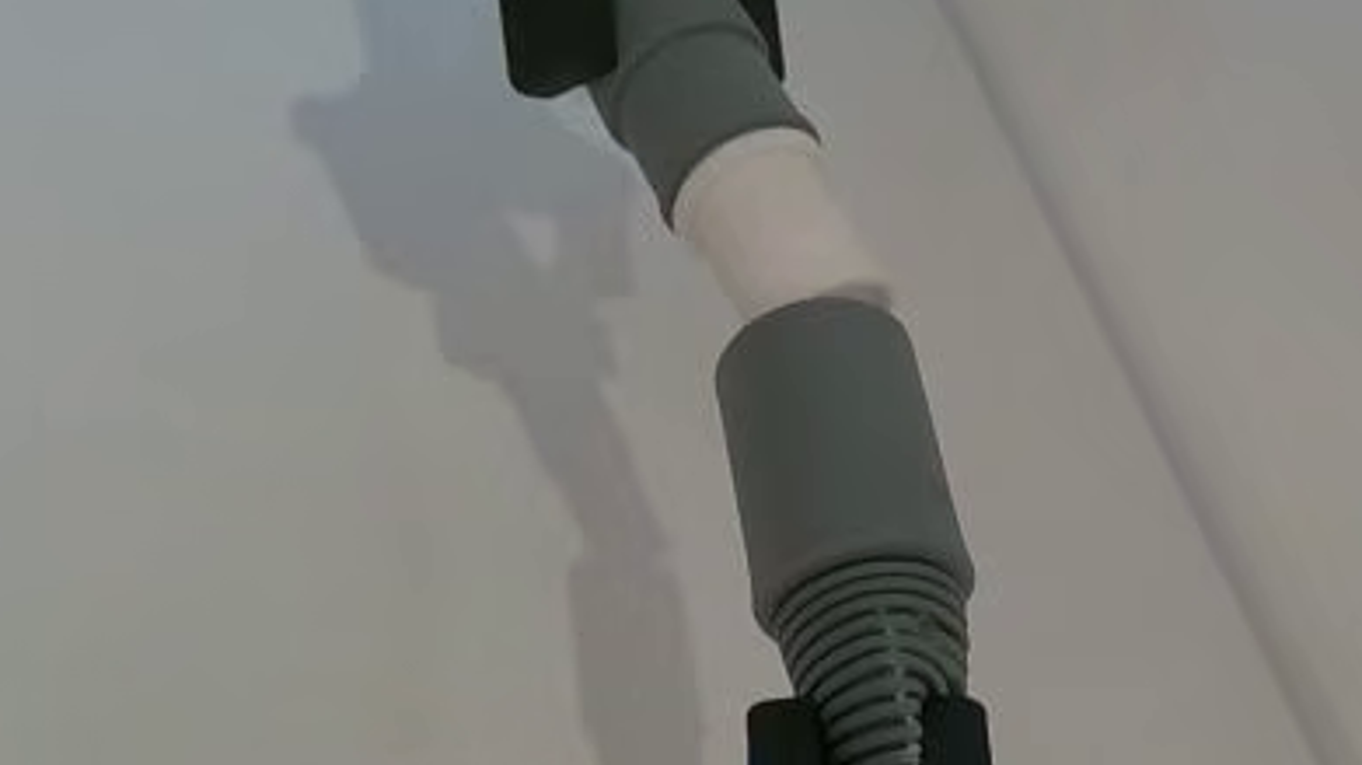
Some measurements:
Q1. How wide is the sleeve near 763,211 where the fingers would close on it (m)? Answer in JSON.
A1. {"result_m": 0.020}

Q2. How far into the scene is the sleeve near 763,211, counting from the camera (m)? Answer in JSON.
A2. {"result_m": 0.189}

